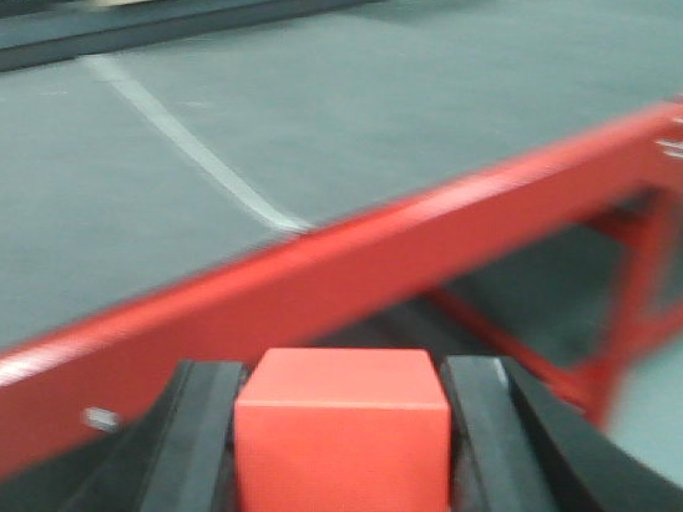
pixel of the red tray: no red tray in view
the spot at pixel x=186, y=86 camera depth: 1020 mm
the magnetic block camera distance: 97 mm
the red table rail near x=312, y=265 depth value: 571 mm
